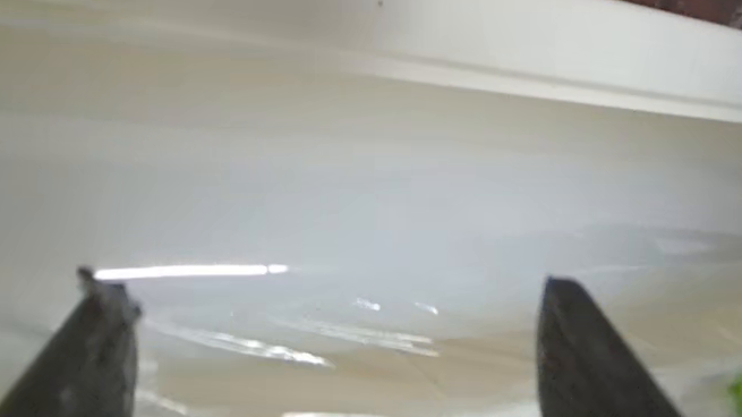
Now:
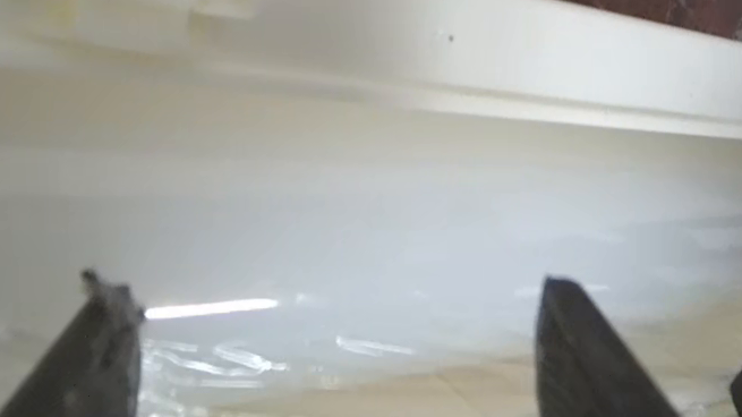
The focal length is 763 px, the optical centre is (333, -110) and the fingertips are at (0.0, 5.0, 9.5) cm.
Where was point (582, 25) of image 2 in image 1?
out of view
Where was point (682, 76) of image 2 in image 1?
[642, 53]
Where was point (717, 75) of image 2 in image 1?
[682, 54]
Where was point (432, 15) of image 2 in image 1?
out of view
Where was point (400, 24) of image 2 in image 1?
out of view
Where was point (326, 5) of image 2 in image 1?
out of view
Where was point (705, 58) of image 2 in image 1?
[667, 36]
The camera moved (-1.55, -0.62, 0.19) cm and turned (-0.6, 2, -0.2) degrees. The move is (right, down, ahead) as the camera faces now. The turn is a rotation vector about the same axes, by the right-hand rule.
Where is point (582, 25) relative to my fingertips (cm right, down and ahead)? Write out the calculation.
Match in image 1: out of view, so can't triangulate
Estimated depth: about 14.0 cm
Right of the camera: about 4.6 cm
Down from the camera: about 2.3 cm
Offset = (right, down, depth) - fingertips = (4.6, 2.3, 14.0) - (0.0, 5.0, 9.5) = (4.6, -2.7, 4.5) cm
Would the fingertips close on that exact spot? no
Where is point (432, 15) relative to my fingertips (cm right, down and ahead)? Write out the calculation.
Match in image 1: out of view, so can't triangulate
Estimated depth: about 11.9 cm
Right of the camera: about 1.5 cm
Down from the camera: about 1.8 cm
Offset = (right, down, depth) - fingertips = (1.5, 1.8, 11.9) - (0.0, 5.0, 9.5) = (1.5, -3.2, 2.4) cm
Would the fingertips close on that exact spot? no
